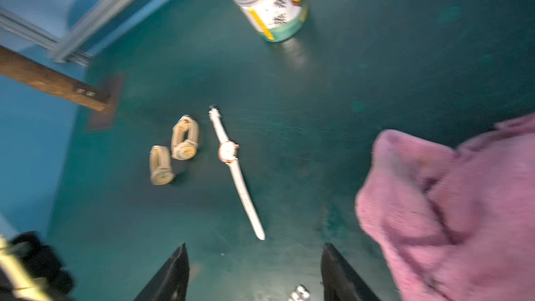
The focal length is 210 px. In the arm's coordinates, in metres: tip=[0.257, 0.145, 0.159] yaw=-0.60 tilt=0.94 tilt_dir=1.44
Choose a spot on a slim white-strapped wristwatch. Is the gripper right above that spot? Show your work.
Slim white-strapped wristwatch: at (228, 147)
Where the gripper would land: (328, 240)
Error right in the image ≈ -0.126 m
Error up in the image ≈ 0.112 m
Image right, in the arm's axes = (cos(yaw), sin(yaw)) = (cos(-0.60), sin(-0.60)) = (0.825, -0.565)
Image up, in the arm's axes = (-sin(yaw), cos(yaw)) = (0.565, 0.825)
Move = error right * image right + error up * image up = -0.126 * (0.825, -0.565) + 0.112 * (0.565, 0.825) = (-0.041, 0.164) m
Target = tip + move = (0.257, 0.145) + (-0.041, 0.164) = (0.216, 0.309) m
Length of the move = sqrt((-0.041)^2 + 0.164^2) = 0.169 m
Lined up (within 0.02 m)? 0.169 >= 0.02, so no
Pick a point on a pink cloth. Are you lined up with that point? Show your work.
Pink cloth: at (452, 209)
Where the gripper would land: (328, 240)
Error right in the image ≈ 0.094 m
Error up in the image ≈ 0.024 m
Image right, in the arm's axes = (cos(yaw), sin(yaw)) = (cos(-0.60), sin(-0.60)) = (0.825, -0.565)
Image up, in the arm's axes = (-sin(yaw), cos(yaw)) = (0.565, 0.825)
Move = error right * image right + error up * image up = 0.094 * (0.825, -0.565) + 0.024 * (0.565, 0.825) = (0.091, -0.033) m
Target = tip + move = (0.257, 0.145) + (0.091, -0.033) = (0.348, 0.112) m
Length of the move = sqrt(0.091^2 + (-0.033)^2) = 0.097 m
Lined up (within 0.02 m)? 0.097 >= 0.02, so no
